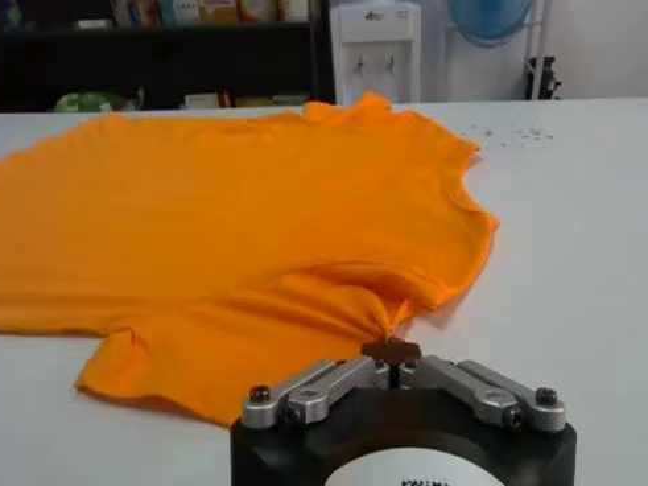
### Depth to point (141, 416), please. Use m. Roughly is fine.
0.2 meters.

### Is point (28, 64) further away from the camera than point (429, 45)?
yes

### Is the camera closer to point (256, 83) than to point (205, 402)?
no

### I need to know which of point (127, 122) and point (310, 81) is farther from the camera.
Point (310, 81) is farther.

